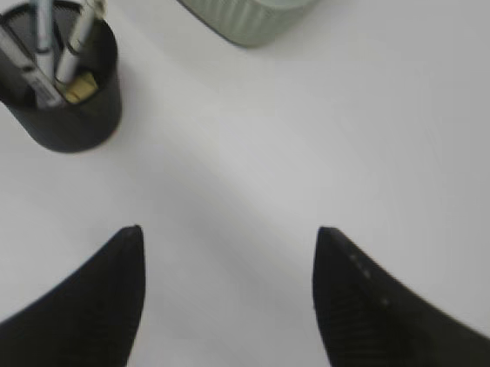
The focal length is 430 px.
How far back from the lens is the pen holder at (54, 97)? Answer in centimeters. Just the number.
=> 29.9
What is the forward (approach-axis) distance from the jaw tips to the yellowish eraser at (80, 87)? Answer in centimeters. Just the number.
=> 21.7
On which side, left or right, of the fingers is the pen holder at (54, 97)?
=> left
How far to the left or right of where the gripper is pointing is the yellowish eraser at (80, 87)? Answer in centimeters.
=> 10.9 to the left
